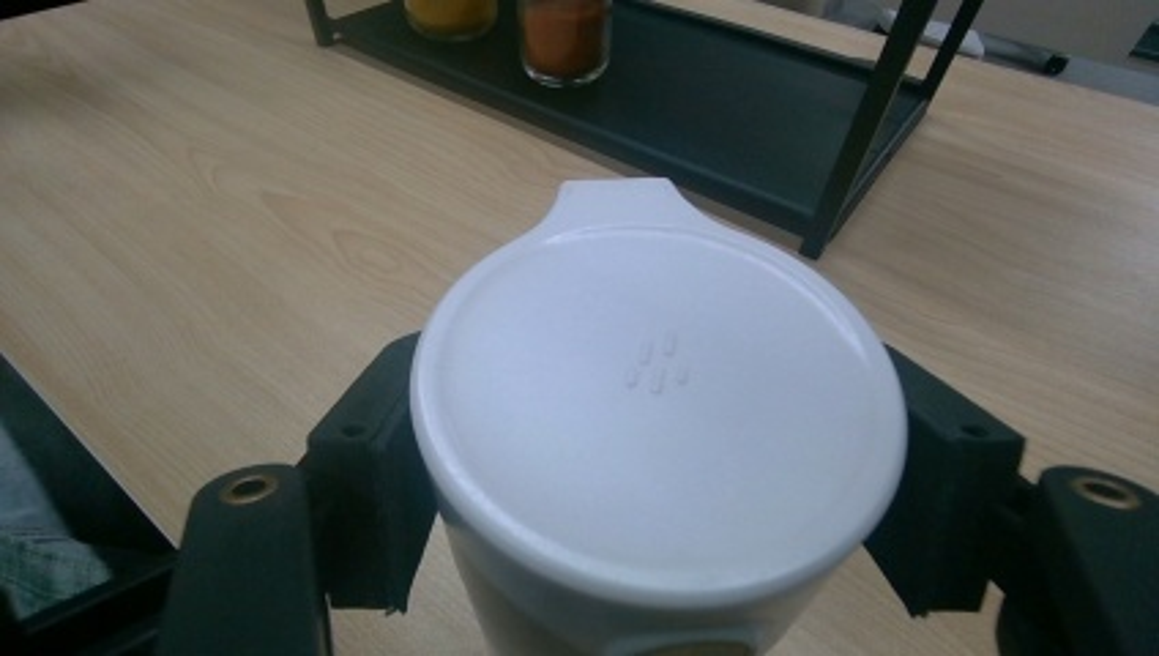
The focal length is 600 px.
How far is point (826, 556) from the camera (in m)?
0.061
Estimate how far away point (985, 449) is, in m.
0.069
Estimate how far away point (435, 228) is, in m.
0.306
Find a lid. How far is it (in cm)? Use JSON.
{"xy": [657, 397], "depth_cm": 7.4}
